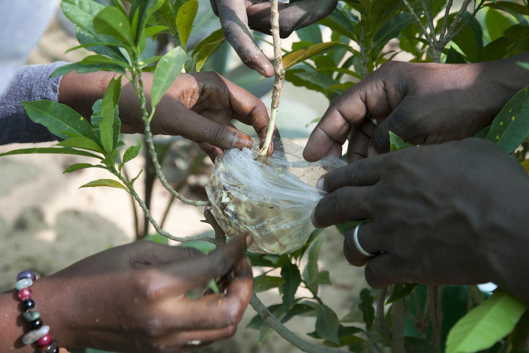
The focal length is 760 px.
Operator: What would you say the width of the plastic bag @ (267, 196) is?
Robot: ~105mm
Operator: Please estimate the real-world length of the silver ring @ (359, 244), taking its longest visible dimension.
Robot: ~21mm
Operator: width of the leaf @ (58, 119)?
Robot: ~20mm
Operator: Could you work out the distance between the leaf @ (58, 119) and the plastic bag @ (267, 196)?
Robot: ~159mm
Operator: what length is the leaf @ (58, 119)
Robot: ~57mm
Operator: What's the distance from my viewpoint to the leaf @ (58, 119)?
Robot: ~519mm
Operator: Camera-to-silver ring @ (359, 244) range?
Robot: ~492mm
